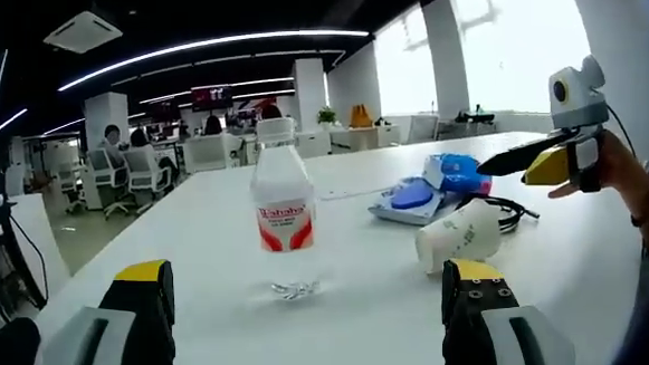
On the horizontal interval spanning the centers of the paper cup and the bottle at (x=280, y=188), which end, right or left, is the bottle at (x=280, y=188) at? Left.
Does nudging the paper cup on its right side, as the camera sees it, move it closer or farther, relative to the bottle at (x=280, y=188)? Closer.
